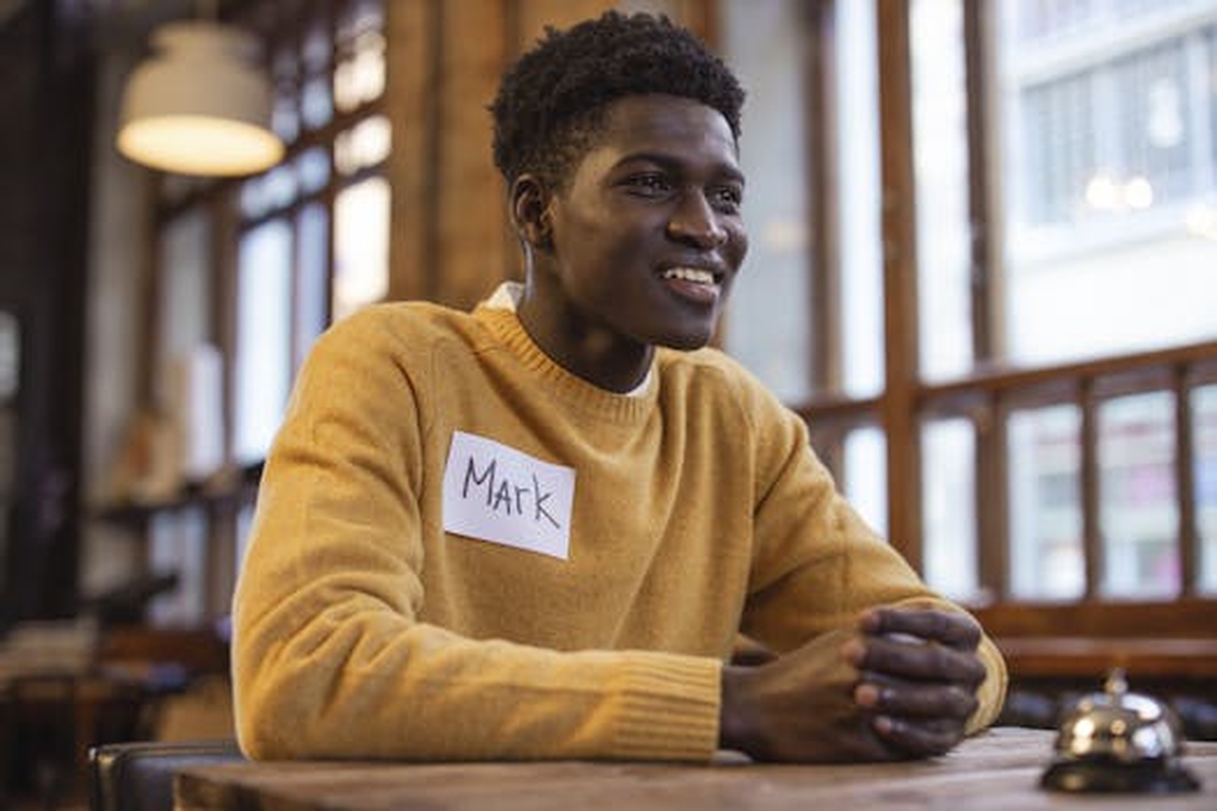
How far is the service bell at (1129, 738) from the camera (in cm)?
102.4
